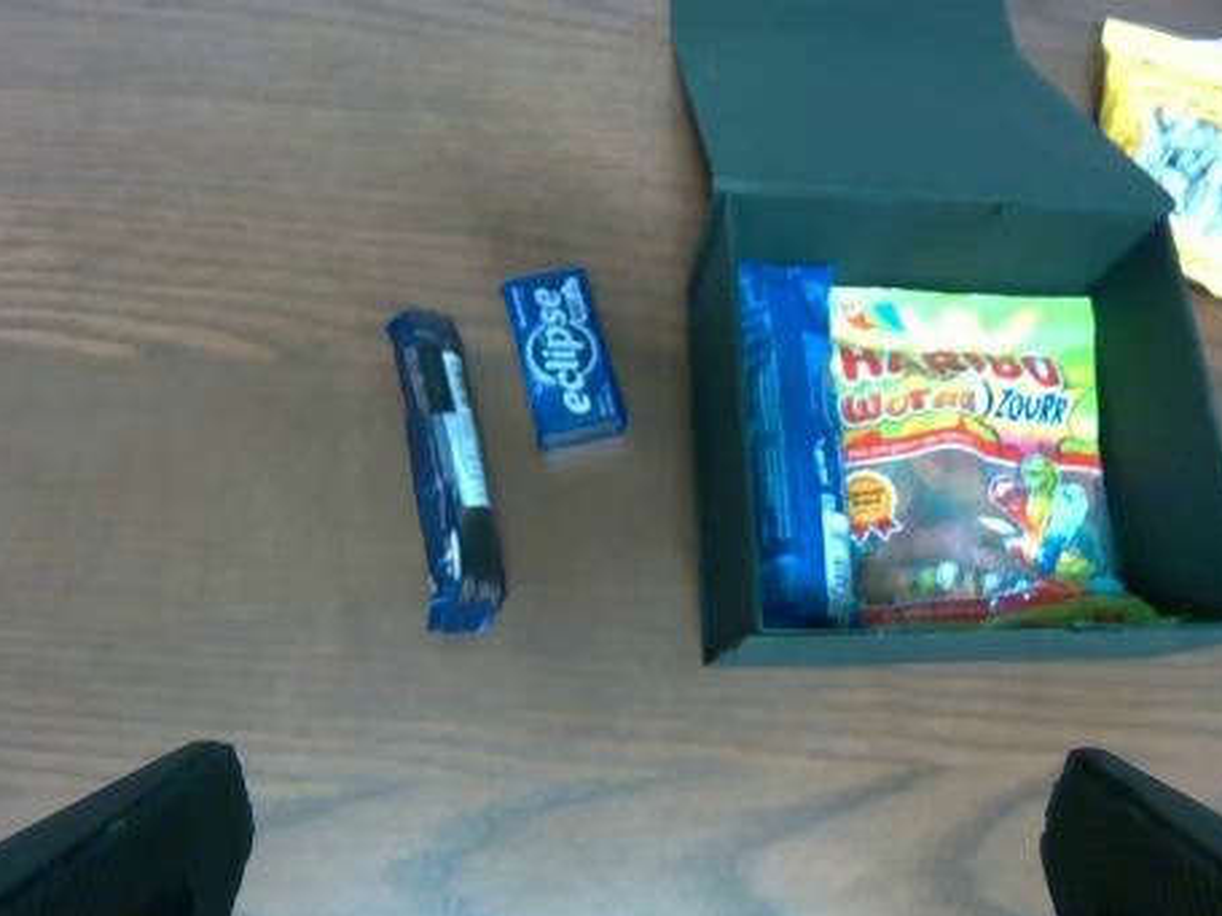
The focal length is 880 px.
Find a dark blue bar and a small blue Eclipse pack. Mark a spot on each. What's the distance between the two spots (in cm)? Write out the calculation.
Dark blue bar: at (449, 471), depth ≈ 35.1 cm
Small blue Eclipse pack: at (565, 358), depth ≈ 38.0 cm
Difference across the image ≈ 6.6 cm
Depth difference = 38.0 - 35.1 = 2.9 cm
Distance = √(difference across the image² + depth difference²) = √(6.6² + 2.9²) = 7.2 cm
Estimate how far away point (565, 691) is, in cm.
35.7
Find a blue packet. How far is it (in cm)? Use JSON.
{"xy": [788, 444], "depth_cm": 35.5}
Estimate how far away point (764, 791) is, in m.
0.353
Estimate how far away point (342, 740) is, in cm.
34.2
